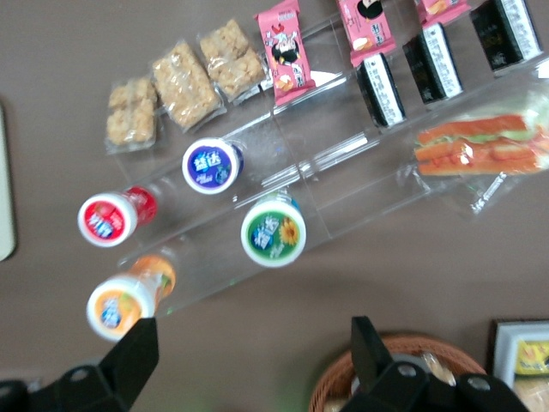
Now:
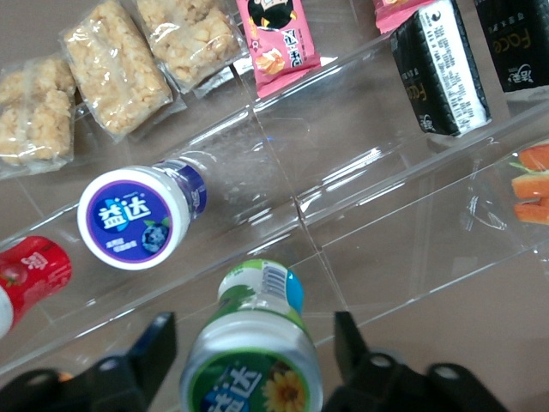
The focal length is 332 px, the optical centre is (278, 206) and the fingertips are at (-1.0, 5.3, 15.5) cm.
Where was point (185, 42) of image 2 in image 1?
[231, 70]
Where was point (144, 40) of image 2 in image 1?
[203, 68]
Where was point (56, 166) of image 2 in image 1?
[145, 147]
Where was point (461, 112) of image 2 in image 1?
[389, 114]
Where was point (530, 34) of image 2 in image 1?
[427, 73]
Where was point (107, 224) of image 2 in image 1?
[198, 168]
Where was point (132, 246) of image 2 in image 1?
[209, 180]
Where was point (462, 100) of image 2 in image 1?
[389, 108]
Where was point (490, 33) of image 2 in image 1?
[412, 70]
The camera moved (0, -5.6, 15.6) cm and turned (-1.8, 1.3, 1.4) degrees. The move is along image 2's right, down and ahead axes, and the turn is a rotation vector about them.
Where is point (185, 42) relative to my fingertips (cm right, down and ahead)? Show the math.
Match in image 1: (231, 70)
Lens distortion: small
With the camera's turn undone = (231, 70) rotated by (1.8, -1.3, -1.4) degrees = (219, 58)
Parallax in x = 219 - 185 = 34 px
Pixels from centre = 219 - 278 = -59 px
Depth = (focal length * move right - pixels from centre * move ahead) / parallax = (332 * 0 - (-59) * 15.6) / 34 = (0 - (-920.4)) / 34 = 920.4 / 34 = 27.1 cm
Right of the camera = (x - centre x) * depth / focal length = (185 - 278) * 27.1 / 332 = -7.6 cm
Down from the camera = (y - centre y) * depth / focal length = (42 - 206) * 27.1 / 332 = -13.4 cm
Offset = (right, down, depth) - fingertips = (-7.6, -13.4, 27.1) - (-1.0, 5.3, 15.5) = (-6.6, -18.7, 11.6) cm
Would closing now pinch that exact spot? no
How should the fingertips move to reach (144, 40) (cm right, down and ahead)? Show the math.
Match in image 1: (203, 68)
Lens distortion: small
With the camera's turn undone = (203, 68) rotated by (1.8, -1.3, -1.4) degrees = (190, 57)
Parallax in x = 190 - 144 = 46 px
Pixels from centre = 190 - 278 = -88 px
Depth = (focal length * move right - pixels from centre * move ahead) / parallax = (332 * 0 - (-88) * 15.6) / 46 = (0 - (-1372.8)) / 46 = 1372.8 / 46 = 29.8 cm
Right of the camera: about -12.2 cm
Down from the camera: about -15.1 cm
Offset = (right, down, depth) - fingertips = (-12.2, -15.1, 29.8) - (-1.0, 5.3, 15.5) = (-11.2, -20.4, 14.3) cm
Would closing now pinch that exact spot? no
